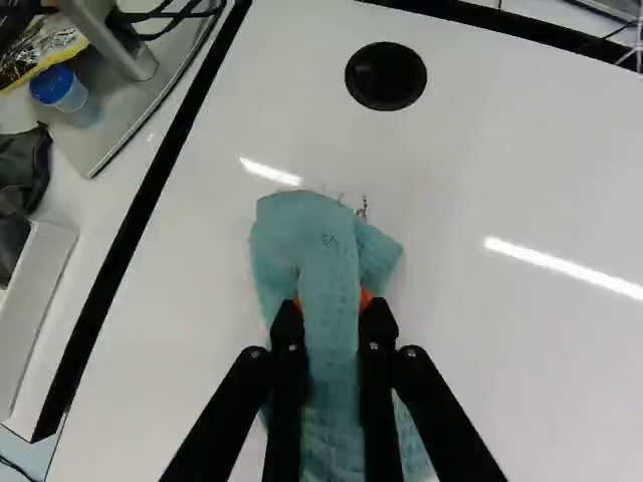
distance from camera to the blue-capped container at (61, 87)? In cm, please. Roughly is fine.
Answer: around 29 cm
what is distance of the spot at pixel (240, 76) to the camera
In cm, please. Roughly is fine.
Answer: around 27 cm
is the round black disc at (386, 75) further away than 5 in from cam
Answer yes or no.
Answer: yes
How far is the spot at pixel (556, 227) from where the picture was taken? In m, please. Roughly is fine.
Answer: around 0.22 m
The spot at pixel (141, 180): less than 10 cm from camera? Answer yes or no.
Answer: no
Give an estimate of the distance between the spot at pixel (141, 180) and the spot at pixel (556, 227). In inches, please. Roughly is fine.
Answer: around 19 in
